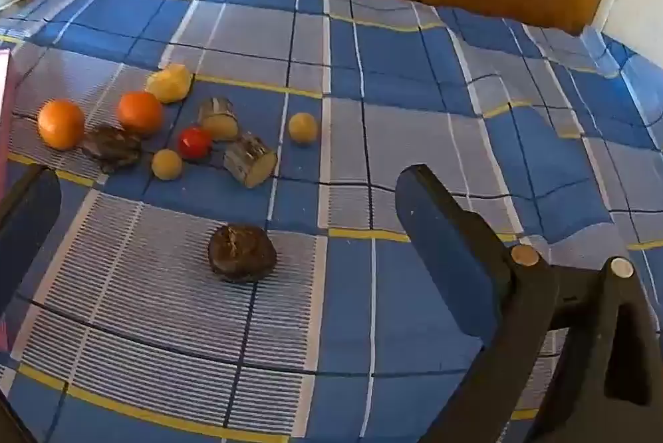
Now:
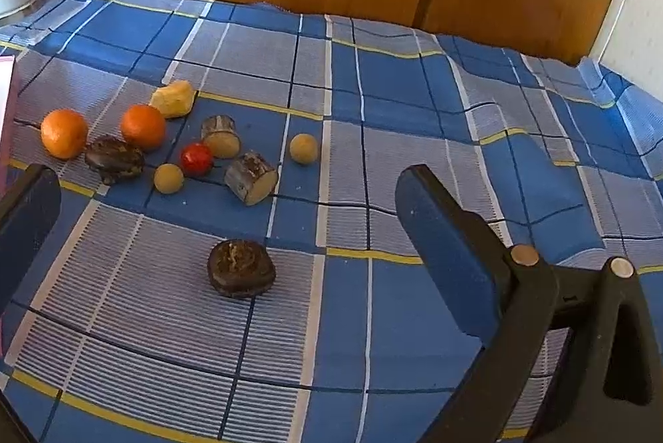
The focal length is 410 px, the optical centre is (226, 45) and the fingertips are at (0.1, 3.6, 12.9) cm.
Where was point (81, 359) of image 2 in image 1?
[85, 351]
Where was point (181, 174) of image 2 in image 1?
[179, 159]
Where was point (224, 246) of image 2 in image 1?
[224, 231]
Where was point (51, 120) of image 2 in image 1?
[47, 111]
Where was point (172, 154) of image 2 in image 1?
[170, 140]
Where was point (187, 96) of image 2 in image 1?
[183, 79]
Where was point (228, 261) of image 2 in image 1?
[228, 246]
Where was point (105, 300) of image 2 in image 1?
[107, 290]
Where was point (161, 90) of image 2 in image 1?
[157, 75]
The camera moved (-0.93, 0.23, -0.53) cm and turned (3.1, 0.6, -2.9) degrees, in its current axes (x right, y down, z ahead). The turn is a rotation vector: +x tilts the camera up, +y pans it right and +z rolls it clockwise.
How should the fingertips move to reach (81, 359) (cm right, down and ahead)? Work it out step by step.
Match in image 1: (85, 351)
Lens distortion: too large to triangulate
Depth ≈ 18.0 cm
Right of the camera ≈ -8.7 cm
Down from the camera ≈ 18.8 cm
Offset = (right, down, depth) - fingertips = (-8.7, 18.8, 18.0) - (0.1, 3.6, 12.9) = (-8.8, 15.2, 5.1) cm
Between the fingers? no
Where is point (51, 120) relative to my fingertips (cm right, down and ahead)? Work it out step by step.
Match in image 1: (47, 111)
Lens distortion: noticeable, but triangulation still works here
With the camera's turn undone = (47, 111) rotated by (-3.1, -0.6, 2.9) degrees = (36, 125)
Shift in x = 36 - 51 = -15 px
Pixels from centre = 36 - 226 = -190 px
Depth = (focal length × move right - pixels from centre × move ahead) / shift = (410 × (-0.93) - (-190) × (-0.53)) / (-15) = (-381.3 - 100.7) / (-15) = -482 / (-15) = 32.1 cm
Right of the camera ≈ -14.8 cm
Down from the camera ≈ 6.4 cm
Offset = (right, down, depth) - fingertips = (-14.8, 6.4, 32.1) - (0.1, 3.6, 12.9) = (-14.9, 2.8, 19.2) cm
Between the fingers? no
